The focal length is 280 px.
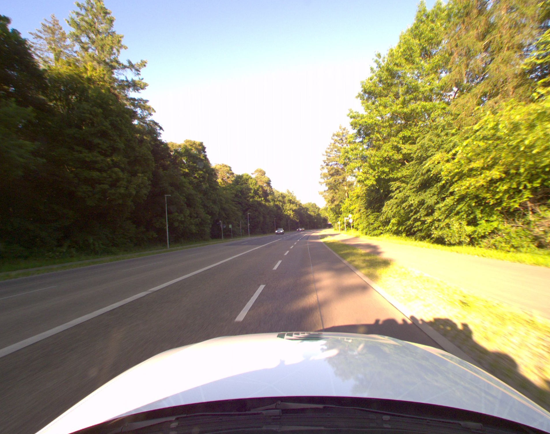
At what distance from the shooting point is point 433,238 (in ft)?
63.0

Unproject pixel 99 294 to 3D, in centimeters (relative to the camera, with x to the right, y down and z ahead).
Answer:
(-436, 194, 733)

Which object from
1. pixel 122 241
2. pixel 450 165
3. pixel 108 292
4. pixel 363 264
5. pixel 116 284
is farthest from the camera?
pixel 122 241

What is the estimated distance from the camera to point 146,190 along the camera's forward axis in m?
22.9

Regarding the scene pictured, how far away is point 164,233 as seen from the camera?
104 ft

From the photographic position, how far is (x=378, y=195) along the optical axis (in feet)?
110

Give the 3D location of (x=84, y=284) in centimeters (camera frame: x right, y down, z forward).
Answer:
(-568, 203, 883)

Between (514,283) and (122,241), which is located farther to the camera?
(122,241)

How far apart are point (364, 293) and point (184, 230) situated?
112ft

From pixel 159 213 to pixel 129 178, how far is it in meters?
8.99

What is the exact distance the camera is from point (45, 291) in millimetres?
8050

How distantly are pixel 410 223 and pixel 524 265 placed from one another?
12.0 metres

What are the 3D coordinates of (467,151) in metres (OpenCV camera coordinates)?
(8.95, -3.01, 12.40)

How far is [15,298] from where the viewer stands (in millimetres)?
7387

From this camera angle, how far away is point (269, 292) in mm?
6915

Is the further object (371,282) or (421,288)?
(371,282)

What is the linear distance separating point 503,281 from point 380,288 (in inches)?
125

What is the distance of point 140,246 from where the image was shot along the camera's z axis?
32.2m

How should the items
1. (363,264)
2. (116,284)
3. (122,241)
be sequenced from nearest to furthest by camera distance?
(116,284)
(363,264)
(122,241)

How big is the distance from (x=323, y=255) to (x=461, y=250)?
22.8 ft

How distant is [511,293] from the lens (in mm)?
5503

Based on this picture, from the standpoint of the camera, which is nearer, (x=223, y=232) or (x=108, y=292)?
(x=108, y=292)

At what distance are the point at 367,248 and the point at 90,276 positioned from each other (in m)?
15.4
